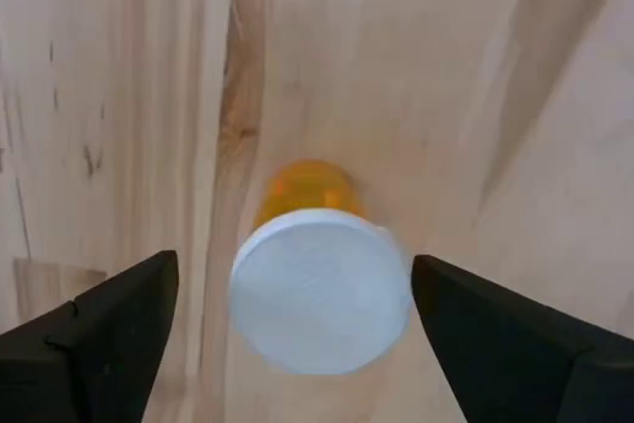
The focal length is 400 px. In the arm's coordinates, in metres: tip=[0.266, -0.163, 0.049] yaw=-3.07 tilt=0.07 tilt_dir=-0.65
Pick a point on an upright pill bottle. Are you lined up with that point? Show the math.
Upright pill bottle: pixel (321, 282)
Where the gripper would land: (301, 275)
Gap right in the image ≈ 0.005 m
Gap up in the image ≈ 0.003 m
Image right, in the arm's axes = (cos(yaw), sin(yaw)) = (cos(-3.07), sin(-3.07)) = (-0.997, -0.072)
Image up, in the arm's axes = (-sin(yaw), cos(yaw)) = (0.072, -0.997)
Move = gap right × image right + gap up × image up = 0.005 × (-0.997, -0.072) + 0.003 × (0.072, -0.997) = (-0.005, -0.003) m
Target = tip + move = (0.266, -0.163) + (-0.005, -0.003) = (0.261, -0.166) m
Length of the move = √((-0.005)² + (-0.003)²) = 0.006 m
Lined up (within 0.02 m)? 0.006 < 0.02, so yes
